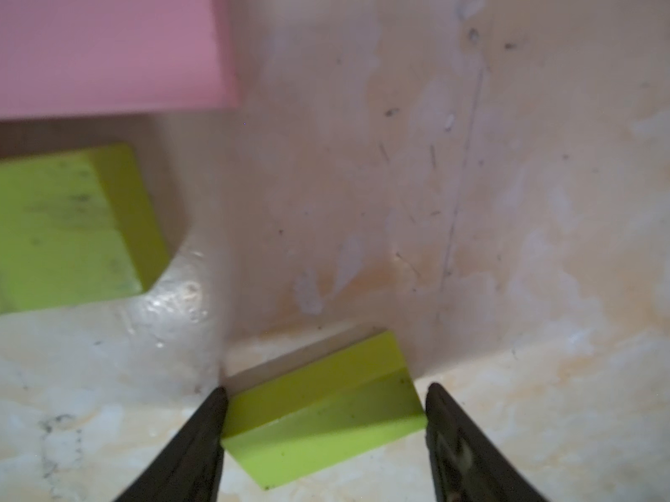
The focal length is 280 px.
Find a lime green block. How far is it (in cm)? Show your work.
Location: (37, 232)
Edge pixels: (22, 158), (43, 307)
Span in the image = √((43 − 22)² + (307 − 158)²) = 150 px
Actual span ≈ 3.0 cm
Distance = focal length × actual span ÷ span in the image = 280 × 3.0 ÷ 150 = 5.6 cm
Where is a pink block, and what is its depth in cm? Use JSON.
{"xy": [7, 58], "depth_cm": 4.6}
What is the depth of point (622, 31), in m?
0.067
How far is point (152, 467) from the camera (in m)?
0.066
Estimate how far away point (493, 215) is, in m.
0.082
